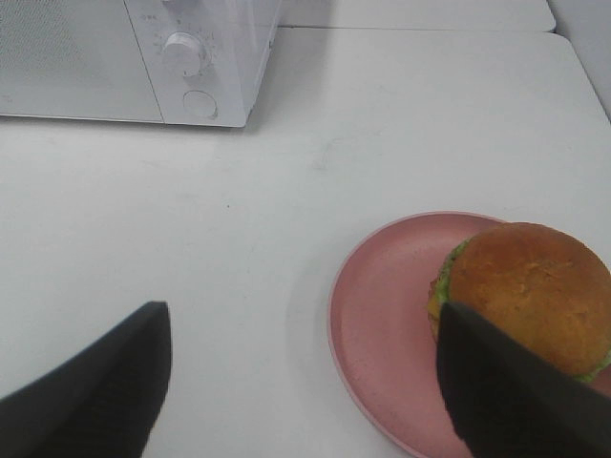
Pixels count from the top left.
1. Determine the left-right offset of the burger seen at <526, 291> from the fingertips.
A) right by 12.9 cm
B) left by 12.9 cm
A
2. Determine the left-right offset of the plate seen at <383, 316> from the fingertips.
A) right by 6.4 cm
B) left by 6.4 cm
A
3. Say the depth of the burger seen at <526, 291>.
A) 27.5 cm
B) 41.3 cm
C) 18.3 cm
A
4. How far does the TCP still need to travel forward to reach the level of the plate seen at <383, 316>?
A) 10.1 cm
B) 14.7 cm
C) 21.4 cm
C
